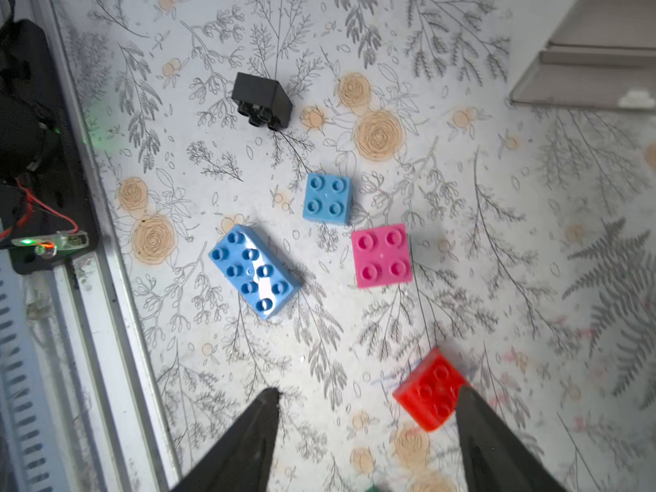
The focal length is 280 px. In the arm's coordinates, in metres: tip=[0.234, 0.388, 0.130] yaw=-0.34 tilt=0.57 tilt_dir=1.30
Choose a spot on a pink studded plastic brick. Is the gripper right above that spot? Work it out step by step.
Pink studded plastic brick: pixel (381, 251)
Spot straight below the gripper: (375, 334)
Offset right in the image ≈ 0.003 m
Offset up in the image ≈ 0.054 m
Image right, in the arm's axes = (cos(yaw), sin(yaw)) = (cos(-0.34), sin(-0.34)) = (0.943, -0.333)
Image up, in the arm's axes = (-sin(yaw), cos(yaw)) = (0.333, 0.943)
Move = offset right * image right + offset up * image up = 0.003 * (0.943, -0.333) + 0.054 * (0.333, 0.943) = (0.021, 0.050) m
Goal = tip + move = (0.234, 0.388) + (0.021, 0.050) = (0.255, 0.438) m
Distance to move = sqrt(0.021^2 + 0.050^2) = 0.054 m
Lined up (within 0.02 m)? 0.054 >= 0.02, so no
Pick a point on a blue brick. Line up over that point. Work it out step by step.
Blue brick: pixel (241, 255)
Spot straight below the gripper: (375, 334)
Offset right in the image ≈ -0.097 m
Offset up in the image ≈ 0.055 m
Image right, in the arm's axes = (cos(yaw), sin(yaw)) = (cos(-0.34), sin(-0.34)) = (0.943, -0.333)
Image up, in the arm's axes = (-sin(yaw), cos(yaw)) = (0.333, 0.943)
Move = offset right * image right + offset up * image up = -0.097 * (0.943, -0.333) + 0.055 * (0.333, 0.943) = (-0.073, 0.084) m
Goal = tip + move = (0.234, 0.388) + (-0.073, 0.084) = (0.161, 0.472) m
Distance to move = sqrt((-0.073)^2 + 0.084^2) = 0.111 m
Lined up to begin with (within 0.02 m)? 0.111 >= 0.02, so no
